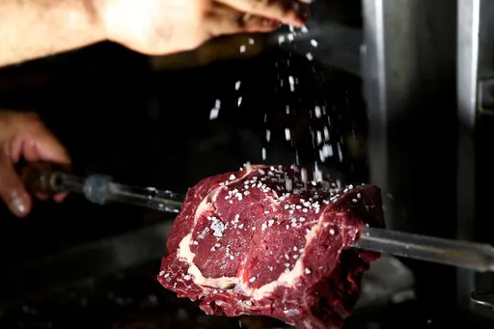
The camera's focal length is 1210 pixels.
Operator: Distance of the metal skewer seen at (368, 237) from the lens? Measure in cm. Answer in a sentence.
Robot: The metal skewer seen at (368, 237) lies at roughly 100.9 cm from the camera.
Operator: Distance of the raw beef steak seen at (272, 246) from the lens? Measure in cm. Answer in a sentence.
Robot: The raw beef steak seen at (272, 246) lies at roughly 107.1 cm from the camera.
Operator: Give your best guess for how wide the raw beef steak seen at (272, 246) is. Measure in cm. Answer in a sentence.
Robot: The breadth of the raw beef steak seen at (272, 246) is about 18.5 cm.
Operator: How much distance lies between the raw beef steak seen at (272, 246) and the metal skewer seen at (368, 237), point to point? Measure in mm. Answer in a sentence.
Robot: The straight-line distance between the raw beef steak seen at (272, 246) and the metal skewer seen at (368, 237) is 101 mm.
